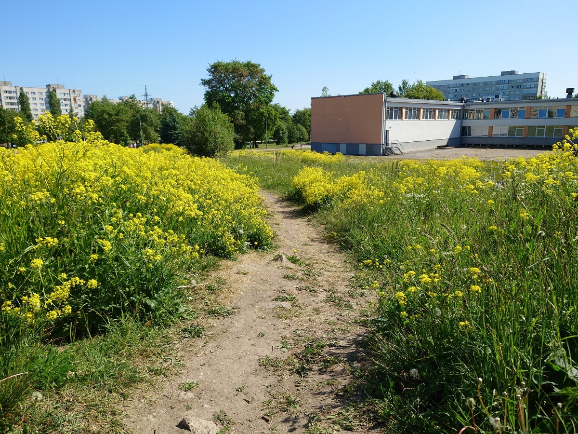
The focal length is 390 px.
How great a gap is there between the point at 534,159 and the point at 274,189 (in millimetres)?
10027

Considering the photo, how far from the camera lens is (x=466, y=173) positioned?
7.98m

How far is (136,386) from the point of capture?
3141 mm

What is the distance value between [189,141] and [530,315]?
83.5 feet

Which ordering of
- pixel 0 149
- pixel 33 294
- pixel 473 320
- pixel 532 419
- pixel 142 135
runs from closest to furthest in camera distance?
pixel 532 419 < pixel 473 320 < pixel 33 294 < pixel 0 149 < pixel 142 135

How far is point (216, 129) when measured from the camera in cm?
2527

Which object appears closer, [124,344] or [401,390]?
[401,390]

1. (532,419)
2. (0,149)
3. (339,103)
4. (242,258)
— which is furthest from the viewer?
(339,103)

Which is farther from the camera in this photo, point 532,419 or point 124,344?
point 124,344

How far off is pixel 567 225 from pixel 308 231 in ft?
19.3

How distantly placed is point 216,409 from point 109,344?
120cm

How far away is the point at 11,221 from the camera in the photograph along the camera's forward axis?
3.63 metres

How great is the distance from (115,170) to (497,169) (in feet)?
29.2

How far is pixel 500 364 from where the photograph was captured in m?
2.23

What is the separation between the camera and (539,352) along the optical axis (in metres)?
2.34

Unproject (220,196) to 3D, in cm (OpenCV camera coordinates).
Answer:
(-131, -39, 750)

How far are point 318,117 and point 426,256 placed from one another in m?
40.5

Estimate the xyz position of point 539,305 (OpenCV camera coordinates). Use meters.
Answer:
(1.59, 0.56, 2.47)

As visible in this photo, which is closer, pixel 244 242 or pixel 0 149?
pixel 0 149

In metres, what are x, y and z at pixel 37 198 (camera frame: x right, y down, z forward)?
(-2.42, -0.17, 3.74)

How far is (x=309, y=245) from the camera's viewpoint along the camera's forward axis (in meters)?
7.80

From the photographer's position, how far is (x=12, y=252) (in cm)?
346

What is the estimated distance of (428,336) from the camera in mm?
2857
